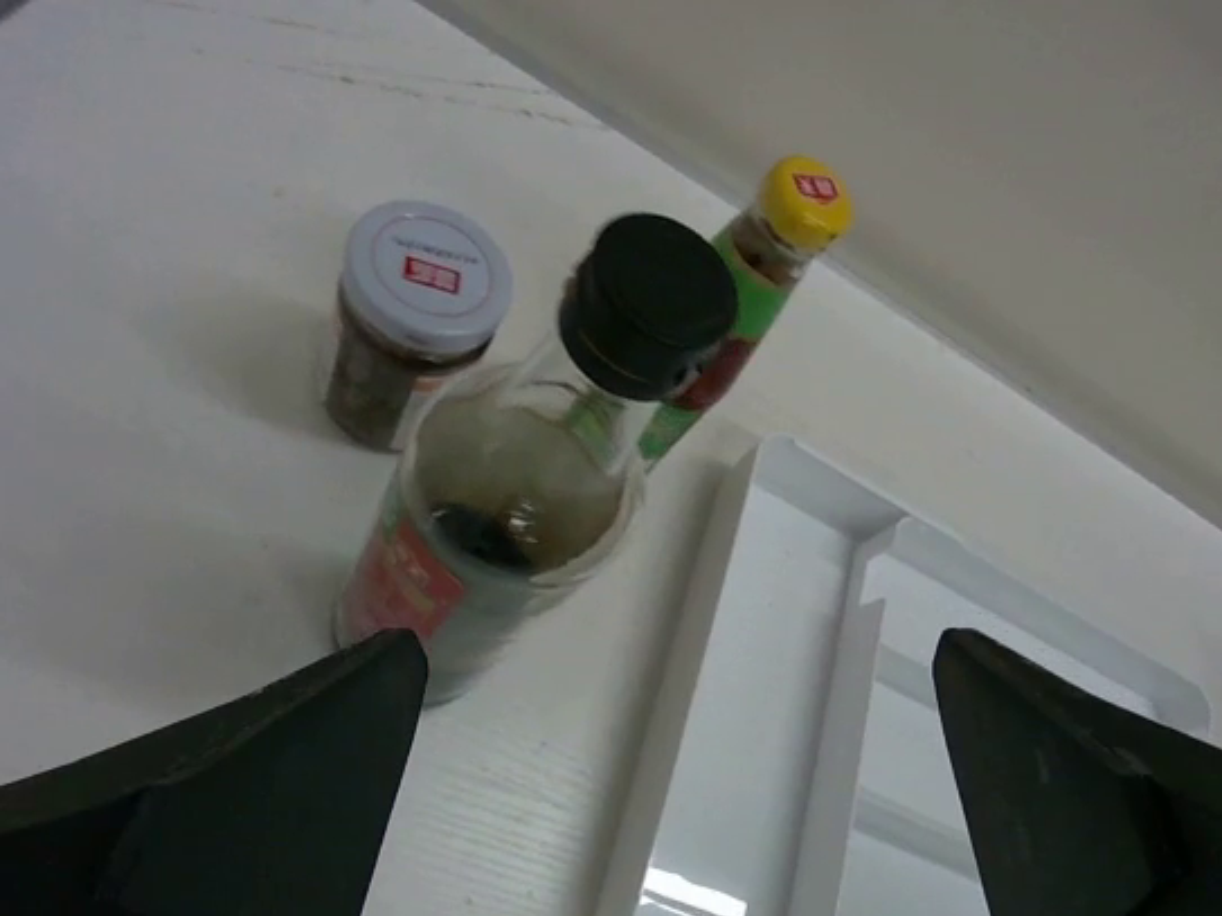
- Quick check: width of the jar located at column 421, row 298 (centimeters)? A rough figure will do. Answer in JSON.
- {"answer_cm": 6}
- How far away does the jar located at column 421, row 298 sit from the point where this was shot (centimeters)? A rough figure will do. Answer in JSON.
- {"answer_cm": 32}
